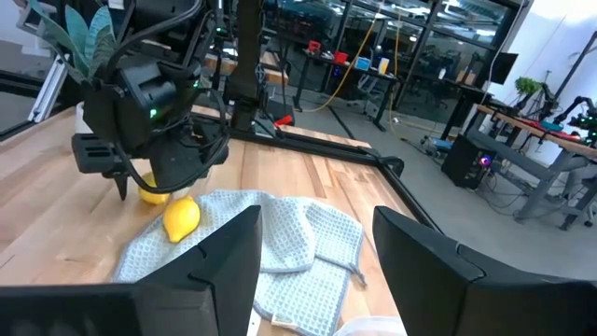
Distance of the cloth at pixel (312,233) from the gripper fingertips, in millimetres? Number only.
334
